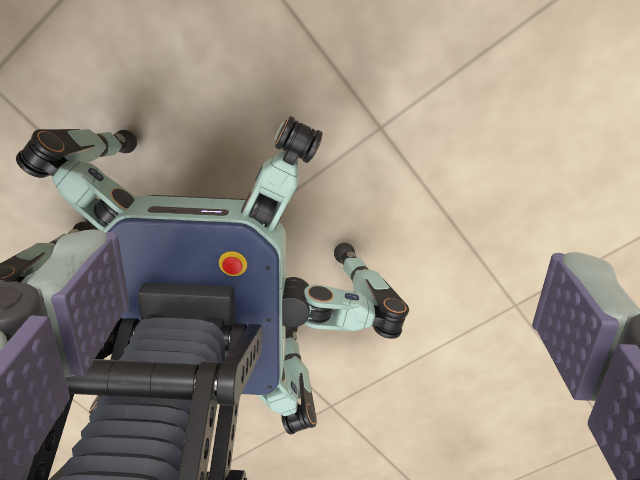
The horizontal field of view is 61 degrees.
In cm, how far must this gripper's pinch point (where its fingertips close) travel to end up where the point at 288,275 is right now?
112.9

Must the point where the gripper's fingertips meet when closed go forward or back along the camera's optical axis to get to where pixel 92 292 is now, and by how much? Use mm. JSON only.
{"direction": "back", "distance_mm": 18}

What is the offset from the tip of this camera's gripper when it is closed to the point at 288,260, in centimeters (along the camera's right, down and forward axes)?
(-7.5, 3.7, 110.4)

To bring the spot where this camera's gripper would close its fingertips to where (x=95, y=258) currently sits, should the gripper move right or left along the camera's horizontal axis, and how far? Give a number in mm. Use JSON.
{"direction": "left", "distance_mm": 54}

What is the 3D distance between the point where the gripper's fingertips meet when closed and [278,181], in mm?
739

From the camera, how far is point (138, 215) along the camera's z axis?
2.898 feet

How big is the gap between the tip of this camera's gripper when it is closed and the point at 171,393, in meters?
0.582

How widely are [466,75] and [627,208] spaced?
0.463 metres

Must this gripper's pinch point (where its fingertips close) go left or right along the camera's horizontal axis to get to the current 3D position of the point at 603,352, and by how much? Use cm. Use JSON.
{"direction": "right", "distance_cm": 5.6}

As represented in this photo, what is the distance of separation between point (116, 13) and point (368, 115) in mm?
505

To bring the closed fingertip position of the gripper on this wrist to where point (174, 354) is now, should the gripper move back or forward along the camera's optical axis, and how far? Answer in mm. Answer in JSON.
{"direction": "forward", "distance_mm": 655}

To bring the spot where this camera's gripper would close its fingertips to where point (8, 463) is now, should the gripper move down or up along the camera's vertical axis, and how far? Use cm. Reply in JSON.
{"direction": "down", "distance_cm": 2.8}

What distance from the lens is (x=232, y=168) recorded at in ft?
3.734

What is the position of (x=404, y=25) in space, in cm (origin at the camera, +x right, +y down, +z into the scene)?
(15.4, -39.1, 99.0)

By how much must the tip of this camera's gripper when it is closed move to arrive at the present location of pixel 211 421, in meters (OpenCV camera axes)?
(-0.136, 0.212, 0.525)

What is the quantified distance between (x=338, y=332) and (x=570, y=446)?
2.470 feet

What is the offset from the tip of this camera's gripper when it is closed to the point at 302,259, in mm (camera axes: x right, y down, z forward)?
(-43, 35, 1101)

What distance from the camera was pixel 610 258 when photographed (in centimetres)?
121.2

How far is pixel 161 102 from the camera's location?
1075 mm

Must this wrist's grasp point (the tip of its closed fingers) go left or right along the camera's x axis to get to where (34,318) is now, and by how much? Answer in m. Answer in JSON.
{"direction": "left", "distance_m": 0.057}
